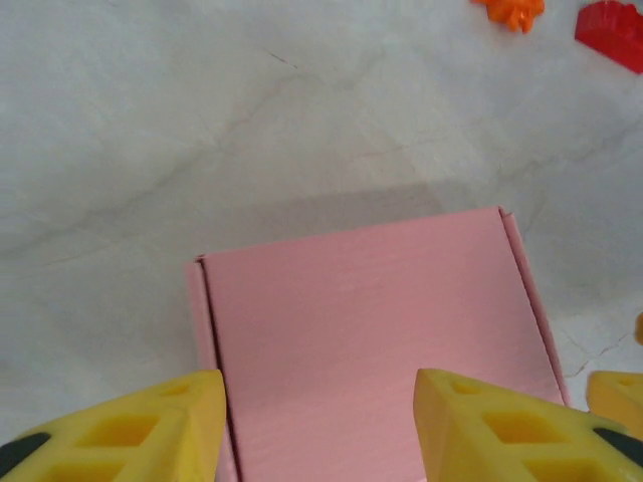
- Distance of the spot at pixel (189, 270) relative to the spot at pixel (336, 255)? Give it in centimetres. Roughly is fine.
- 6 centimetres
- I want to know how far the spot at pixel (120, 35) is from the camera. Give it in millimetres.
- 206 millimetres
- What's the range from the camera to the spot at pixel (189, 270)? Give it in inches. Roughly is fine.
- 6 inches
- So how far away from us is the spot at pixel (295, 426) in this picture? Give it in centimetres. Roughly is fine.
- 14 centimetres
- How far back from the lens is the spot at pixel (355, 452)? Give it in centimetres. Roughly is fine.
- 15 centimetres
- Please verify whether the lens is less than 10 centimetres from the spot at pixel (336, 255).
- nope
